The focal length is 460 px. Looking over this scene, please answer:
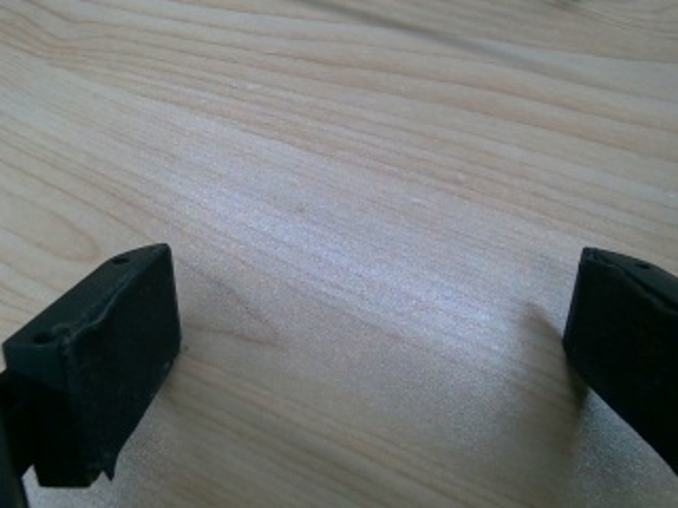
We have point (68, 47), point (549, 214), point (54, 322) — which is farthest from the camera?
point (68, 47)

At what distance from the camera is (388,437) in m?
0.09

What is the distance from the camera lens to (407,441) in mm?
92

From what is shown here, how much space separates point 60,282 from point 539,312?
11.0 cm

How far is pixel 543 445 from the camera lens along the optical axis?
0.09 metres

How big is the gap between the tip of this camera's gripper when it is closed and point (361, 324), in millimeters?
14

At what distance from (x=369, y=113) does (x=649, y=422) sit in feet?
0.32

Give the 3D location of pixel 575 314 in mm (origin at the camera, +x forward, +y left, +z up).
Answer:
(89, -45, -12)

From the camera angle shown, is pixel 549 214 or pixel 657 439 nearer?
pixel 657 439

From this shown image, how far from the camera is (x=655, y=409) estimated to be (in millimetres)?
69

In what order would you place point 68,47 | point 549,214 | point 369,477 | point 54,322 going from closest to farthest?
1. point 54,322
2. point 369,477
3. point 549,214
4. point 68,47

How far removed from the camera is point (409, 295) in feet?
0.35

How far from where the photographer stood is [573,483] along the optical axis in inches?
3.48

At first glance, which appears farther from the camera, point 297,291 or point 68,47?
point 68,47

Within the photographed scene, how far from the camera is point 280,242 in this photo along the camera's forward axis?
111 millimetres

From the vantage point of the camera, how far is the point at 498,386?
97mm

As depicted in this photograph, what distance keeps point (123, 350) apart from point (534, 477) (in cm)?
7.9

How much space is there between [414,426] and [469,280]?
0.116ft

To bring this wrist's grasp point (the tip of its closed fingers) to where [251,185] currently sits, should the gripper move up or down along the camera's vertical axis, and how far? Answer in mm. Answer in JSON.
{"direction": "up", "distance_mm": 24}

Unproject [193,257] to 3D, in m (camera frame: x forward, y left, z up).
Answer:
(0.109, 0.035, -0.001)

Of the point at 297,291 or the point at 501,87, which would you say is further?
the point at 501,87

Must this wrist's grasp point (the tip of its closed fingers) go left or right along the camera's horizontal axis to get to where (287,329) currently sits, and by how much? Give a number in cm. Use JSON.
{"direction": "left", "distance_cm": 1.9}

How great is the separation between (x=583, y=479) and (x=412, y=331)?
0.04 m

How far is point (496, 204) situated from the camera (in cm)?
11.6

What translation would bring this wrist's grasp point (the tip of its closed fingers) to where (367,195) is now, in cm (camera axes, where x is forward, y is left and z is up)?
(0.5, 0.0, 2.1)

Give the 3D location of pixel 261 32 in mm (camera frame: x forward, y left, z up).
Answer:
(144, 24, 70)

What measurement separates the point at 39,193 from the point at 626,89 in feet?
0.54
